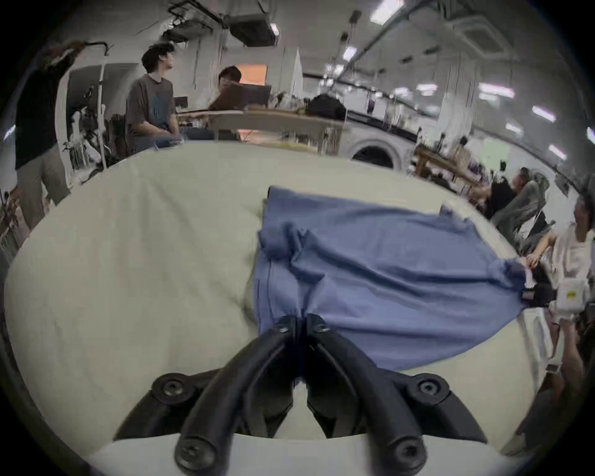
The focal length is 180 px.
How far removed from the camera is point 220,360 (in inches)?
4.43

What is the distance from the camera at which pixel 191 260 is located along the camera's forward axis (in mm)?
185

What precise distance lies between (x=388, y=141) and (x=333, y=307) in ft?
4.22

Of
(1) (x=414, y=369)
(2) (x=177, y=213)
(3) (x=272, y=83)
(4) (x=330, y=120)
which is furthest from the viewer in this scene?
(3) (x=272, y=83)

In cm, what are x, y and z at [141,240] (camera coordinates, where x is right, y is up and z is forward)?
(-22.3, -0.3, 18.8)

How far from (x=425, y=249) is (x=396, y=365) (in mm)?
209

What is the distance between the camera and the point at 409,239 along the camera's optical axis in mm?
275

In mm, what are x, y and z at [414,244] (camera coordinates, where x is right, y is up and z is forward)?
(198, -10, 258)

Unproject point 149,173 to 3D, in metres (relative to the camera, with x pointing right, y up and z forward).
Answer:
(-0.426, 0.187, 0.367)

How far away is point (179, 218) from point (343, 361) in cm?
28.3

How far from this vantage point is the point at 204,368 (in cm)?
10.4

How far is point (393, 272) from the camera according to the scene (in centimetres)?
20.2

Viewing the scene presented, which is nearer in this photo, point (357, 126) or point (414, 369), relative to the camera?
point (414, 369)

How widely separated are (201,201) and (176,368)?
0.27 meters

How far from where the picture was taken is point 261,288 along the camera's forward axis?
0.17 meters

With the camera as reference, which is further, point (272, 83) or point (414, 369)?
point (272, 83)

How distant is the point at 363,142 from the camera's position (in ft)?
3.43

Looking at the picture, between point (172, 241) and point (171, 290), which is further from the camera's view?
point (172, 241)

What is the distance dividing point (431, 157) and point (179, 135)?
1798 millimetres

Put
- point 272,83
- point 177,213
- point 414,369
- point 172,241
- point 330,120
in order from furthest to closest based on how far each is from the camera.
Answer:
1. point 272,83
2. point 330,120
3. point 177,213
4. point 172,241
5. point 414,369

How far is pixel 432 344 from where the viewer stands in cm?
13.2

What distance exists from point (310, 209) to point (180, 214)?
21.8 centimetres

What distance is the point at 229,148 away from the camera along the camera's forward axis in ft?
2.18
